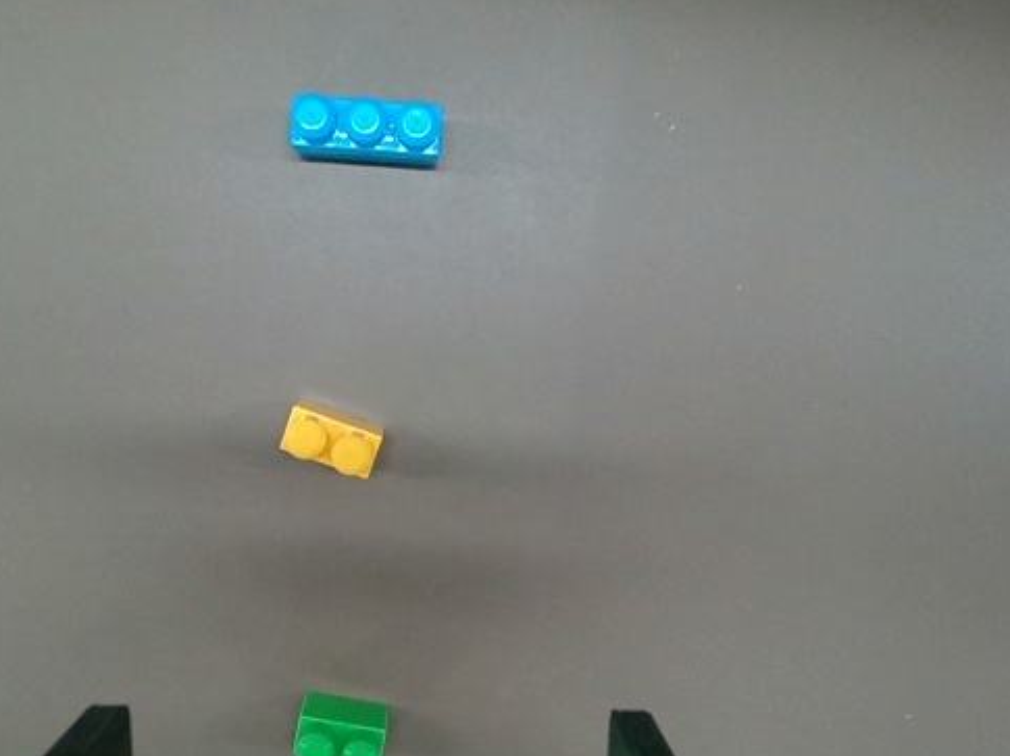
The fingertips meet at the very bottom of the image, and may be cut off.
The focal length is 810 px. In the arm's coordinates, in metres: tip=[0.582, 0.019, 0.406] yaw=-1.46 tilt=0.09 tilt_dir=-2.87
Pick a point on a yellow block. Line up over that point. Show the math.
Yellow block: at (327, 438)
Where the gripper would land: (401, 404)
Offset right in the image ~ -0.048 m
Offset up in the image ~ -0.015 m
Image right, in the arm's axes = (cos(yaw), sin(yaw)) = (cos(-1.46), sin(-1.46)) = (0.111, -0.994)
Image up, in the arm's axes = (-sin(yaw), cos(yaw)) = (0.994, 0.111)
Move = offset right * image right + offset up * image up = -0.048 * (0.111, -0.994) + (-0.015) * (0.994, 0.111) = (-0.020, 0.046) m
New position = tip + move = (0.582, 0.019) + (-0.020, 0.046) = (0.562, 0.065) m
Length of the move = sqrt((-0.020)**2 + 0.046**2) = 0.050 m
Lined up to begin with (within 0.02 m)? 0.050 >= 0.02, so no
